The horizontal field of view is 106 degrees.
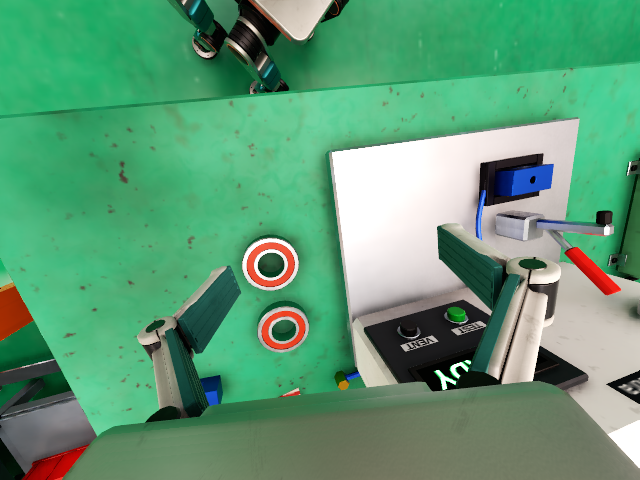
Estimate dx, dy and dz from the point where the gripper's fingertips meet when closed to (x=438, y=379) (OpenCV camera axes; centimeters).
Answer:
(12.4, 14.0, 9.8)

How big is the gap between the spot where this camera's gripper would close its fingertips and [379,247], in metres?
0.256

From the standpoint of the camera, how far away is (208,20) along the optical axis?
27.14 inches

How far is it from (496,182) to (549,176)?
0.078 metres

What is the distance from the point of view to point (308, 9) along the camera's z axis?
22.44 inches

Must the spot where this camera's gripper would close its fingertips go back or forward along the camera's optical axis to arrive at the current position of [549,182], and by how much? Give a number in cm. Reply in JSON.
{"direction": "forward", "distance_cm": 22.8}

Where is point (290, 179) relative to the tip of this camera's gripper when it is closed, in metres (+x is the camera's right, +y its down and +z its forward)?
(-0.054, -0.110, 0.207)

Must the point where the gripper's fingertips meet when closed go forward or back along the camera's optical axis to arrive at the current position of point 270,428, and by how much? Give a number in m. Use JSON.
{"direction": "back", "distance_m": 0.126}

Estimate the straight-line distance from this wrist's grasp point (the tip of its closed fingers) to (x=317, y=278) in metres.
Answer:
0.265

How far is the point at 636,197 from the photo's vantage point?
0.550 metres

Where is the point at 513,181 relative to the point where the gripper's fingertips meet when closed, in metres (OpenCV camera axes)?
(0.298, -0.108, 0.212)

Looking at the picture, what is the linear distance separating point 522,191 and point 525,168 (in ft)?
0.118

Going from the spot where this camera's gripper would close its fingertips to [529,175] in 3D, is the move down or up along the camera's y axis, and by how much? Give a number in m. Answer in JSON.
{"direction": "up", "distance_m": 0.118}

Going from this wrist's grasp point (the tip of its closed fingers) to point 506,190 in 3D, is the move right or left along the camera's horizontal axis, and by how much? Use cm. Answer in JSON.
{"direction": "right", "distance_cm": 29.7}

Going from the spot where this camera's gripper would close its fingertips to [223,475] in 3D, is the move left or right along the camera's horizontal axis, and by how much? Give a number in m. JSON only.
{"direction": "left", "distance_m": 0.024}

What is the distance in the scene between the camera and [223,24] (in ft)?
3.233

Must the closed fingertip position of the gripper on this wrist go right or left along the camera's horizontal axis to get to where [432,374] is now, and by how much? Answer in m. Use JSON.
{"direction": "right", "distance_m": 0.120}

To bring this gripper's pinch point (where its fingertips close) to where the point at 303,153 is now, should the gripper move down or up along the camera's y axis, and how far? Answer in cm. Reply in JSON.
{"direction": "up", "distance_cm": 14.9}

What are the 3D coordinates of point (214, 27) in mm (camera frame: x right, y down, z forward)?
(-321, -646, 736)
